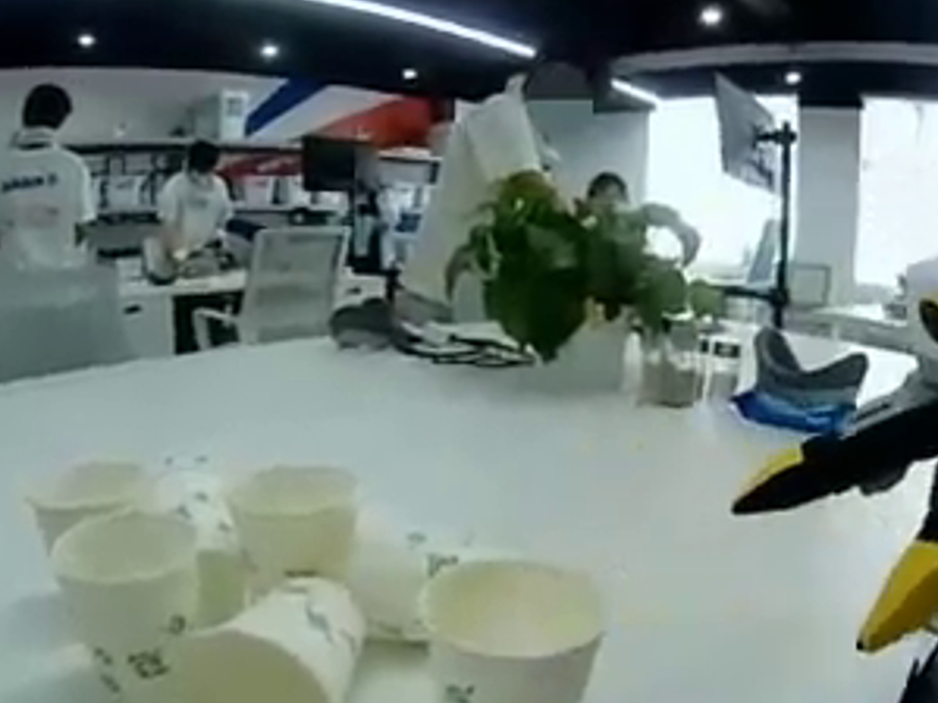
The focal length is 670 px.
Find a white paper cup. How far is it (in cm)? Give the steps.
Position in the image: (512, 626)
Edges: (434, 676), (588, 676)
Apparent span = 588 - 434 = 154 px
Actual span ≈ 5.7 cm
Distance from the camera = focal length × actual span / apparent span = 670 × 5.7 / 154 = 24.8 cm
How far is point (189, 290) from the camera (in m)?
2.82
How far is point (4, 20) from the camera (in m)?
3.11
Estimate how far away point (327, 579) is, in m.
0.32
